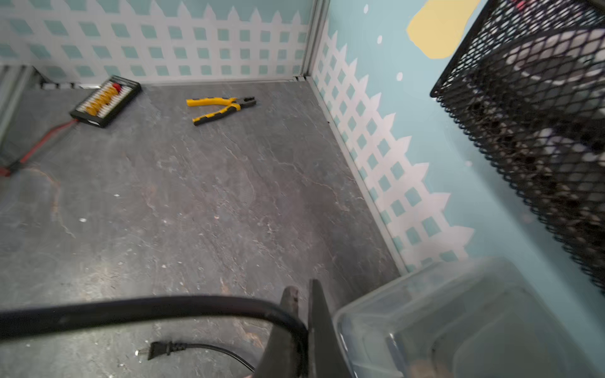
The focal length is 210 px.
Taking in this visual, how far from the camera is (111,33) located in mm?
512

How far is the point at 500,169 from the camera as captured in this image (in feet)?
0.50

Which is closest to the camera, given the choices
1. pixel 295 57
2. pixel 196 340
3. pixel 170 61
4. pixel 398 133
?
pixel 196 340

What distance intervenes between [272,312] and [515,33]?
207mm

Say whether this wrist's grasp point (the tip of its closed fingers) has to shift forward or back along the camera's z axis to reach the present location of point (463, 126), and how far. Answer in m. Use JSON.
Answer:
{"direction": "forward", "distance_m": 0.073}

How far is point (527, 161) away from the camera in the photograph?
137 millimetres

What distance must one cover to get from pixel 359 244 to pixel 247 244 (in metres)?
0.23

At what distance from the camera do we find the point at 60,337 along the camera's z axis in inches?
11.57

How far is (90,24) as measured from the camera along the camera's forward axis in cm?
48.7

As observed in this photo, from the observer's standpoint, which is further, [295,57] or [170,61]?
[295,57]

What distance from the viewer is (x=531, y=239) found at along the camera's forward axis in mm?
273

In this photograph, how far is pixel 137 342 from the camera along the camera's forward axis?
30.7 centimetres

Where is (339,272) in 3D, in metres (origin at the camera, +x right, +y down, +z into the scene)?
(0.081, 0.163, 0.414)

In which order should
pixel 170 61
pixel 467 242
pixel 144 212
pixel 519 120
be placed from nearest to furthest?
1. pixel 519 120
2. pixel 467 242
3. pixel 144 212
4. pixel 170 61

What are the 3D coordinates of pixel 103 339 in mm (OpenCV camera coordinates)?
(-276, 208, 301)

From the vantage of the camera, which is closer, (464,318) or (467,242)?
(464,318)

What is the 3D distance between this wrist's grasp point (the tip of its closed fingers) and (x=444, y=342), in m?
0.18

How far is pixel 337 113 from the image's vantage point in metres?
0.64

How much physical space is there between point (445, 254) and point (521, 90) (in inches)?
13.00

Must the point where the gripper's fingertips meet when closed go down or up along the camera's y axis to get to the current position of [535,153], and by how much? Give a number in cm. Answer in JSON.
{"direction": "up", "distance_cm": 6.8}

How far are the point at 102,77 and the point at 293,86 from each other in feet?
1.74

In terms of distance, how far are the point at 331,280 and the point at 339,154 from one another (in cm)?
30.0

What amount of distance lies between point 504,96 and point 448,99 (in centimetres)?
3.6

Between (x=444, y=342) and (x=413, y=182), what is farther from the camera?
(x=413, y=182)

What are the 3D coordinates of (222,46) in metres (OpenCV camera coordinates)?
(-0.217, -0.370, 0.614)

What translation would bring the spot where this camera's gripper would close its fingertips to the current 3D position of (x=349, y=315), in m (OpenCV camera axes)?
(0.067, 0.110, 0.179)

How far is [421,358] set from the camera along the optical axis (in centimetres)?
18.6
